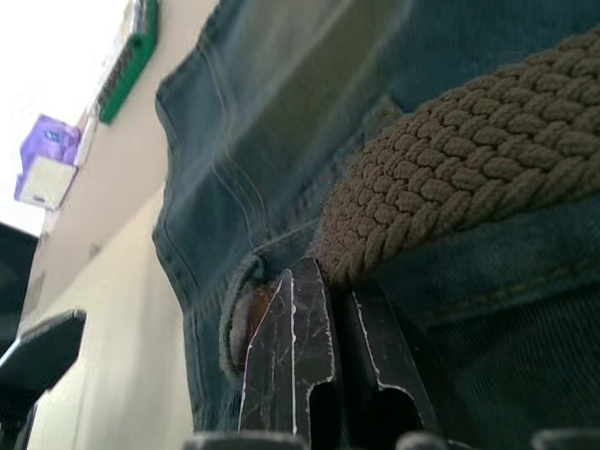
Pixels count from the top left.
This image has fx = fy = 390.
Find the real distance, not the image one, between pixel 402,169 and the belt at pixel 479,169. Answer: ~1.5 cm
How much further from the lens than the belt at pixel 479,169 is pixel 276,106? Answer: ~11.8 cm
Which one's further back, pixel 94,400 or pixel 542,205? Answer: pixel 94,400
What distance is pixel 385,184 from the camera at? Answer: ~7.9 cm
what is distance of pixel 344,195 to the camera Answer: ~9.1 cm
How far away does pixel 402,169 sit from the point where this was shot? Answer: ~7.7 cm
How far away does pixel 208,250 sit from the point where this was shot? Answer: ~20.9 cm
